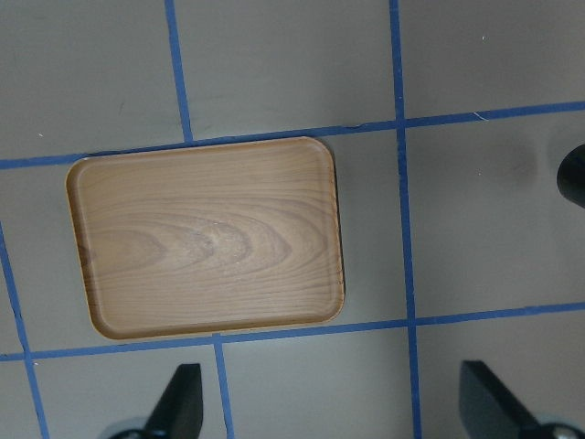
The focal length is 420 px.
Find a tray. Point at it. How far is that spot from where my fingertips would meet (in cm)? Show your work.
Where the fingertips would meet: at (327, 372), depth ≈ 16.0 cm
Tray: at (212, 238), depth ≈ 50.5 cm
Forward = object depth - fingertip depth = 50.5 - 16.0 = 34.5 cm
Right of the fingertips ≈ -11.2 cm
Down from the fingertips ≈ -3.5 cm
Straight-line distance = √(forward² + right² + down²) = √(34.5² + (-11.2)² + (-3.5)²) = 36.4 cm
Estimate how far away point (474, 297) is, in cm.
51.8
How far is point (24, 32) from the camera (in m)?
0.47
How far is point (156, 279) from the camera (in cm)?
51.5
